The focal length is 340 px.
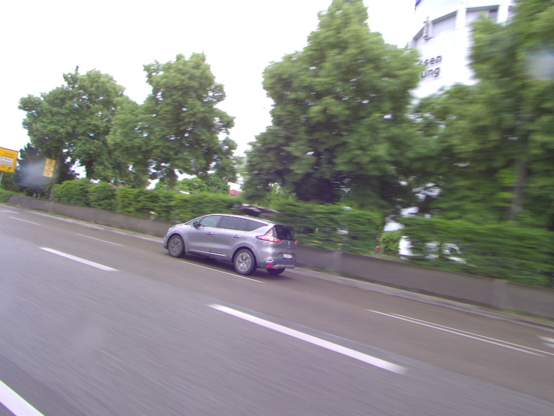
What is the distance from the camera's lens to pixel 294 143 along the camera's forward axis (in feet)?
50.0

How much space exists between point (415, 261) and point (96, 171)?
2238cm

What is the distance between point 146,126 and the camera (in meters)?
19.8

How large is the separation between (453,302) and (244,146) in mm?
10473

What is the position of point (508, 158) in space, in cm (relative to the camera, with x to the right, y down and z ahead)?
(827, -170, 1210)

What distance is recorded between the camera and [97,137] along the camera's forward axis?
2537 centimetres

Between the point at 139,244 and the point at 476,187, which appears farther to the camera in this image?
the point at 139,244

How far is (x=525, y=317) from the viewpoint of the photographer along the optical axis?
9.04 meters

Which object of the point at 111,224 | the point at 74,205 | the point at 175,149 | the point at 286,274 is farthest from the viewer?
the point at 74,205

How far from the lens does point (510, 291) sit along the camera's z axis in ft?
31.5

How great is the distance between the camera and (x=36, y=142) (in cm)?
2502

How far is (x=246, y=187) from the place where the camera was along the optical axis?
56.3 feet

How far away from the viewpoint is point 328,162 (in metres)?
15.3

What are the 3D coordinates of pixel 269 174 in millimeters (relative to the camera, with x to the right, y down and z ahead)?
(-349, -1500, 16028)

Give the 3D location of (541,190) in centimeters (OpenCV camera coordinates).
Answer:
(824, -52, 1051)

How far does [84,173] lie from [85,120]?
4.54 metres

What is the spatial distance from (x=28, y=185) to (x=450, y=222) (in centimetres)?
3082

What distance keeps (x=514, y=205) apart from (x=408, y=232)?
351cm

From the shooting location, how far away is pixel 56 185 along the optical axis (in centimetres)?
2390

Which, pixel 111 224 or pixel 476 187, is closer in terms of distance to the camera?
pixel 476 187

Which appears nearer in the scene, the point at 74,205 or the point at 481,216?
the point at 481,216

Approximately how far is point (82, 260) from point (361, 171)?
10023 millimetres

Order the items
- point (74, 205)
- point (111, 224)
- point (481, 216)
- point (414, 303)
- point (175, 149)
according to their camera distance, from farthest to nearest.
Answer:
point (74, 205), point (175, 149), point (111, 224), point (481, 216), point (414, 303)
